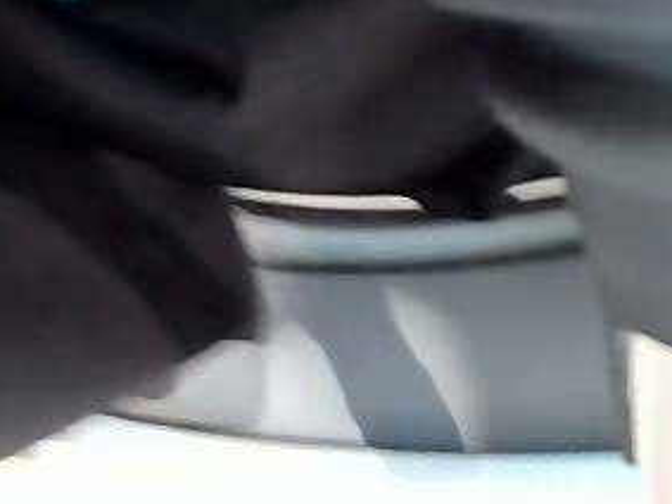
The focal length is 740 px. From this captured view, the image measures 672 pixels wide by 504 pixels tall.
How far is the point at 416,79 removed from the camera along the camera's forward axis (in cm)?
12.6

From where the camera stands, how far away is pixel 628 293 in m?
0.070

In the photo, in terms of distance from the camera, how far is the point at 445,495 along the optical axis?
0.176 meters

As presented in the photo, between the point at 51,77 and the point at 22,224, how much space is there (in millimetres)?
27

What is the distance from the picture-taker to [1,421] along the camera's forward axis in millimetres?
136

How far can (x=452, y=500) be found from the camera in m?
0.177

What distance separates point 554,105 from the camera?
6.4 cm

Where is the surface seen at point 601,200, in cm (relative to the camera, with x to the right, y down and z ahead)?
(2.3, -0.5, 6.6)

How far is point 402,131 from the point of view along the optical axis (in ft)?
0.436

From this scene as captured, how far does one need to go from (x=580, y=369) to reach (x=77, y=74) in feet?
0.375

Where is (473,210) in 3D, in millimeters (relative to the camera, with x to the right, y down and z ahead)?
(26, -8, 142)

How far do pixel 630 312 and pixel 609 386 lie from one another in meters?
0.093

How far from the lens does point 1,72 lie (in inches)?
5.11

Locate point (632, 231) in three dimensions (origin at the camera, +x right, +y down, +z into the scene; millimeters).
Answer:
(25, -2, 65)

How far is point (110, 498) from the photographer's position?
16.9 cm
